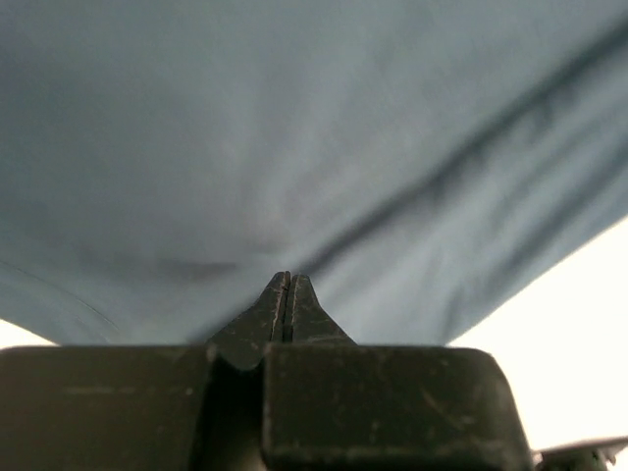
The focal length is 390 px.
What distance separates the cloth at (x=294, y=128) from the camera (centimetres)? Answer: Looks like 13.8 cm.
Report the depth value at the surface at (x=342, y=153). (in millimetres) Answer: The surface at (x=342, y=153) sits about 150 mm away.
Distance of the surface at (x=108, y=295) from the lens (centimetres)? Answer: I'd estimate 15.7 cm.
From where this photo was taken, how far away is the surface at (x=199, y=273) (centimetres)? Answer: Maybe 16.5 cm.
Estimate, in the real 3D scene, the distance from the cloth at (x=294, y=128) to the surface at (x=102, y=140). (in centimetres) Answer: It comes to 6.3 cm.
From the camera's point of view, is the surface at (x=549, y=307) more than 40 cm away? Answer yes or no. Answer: No
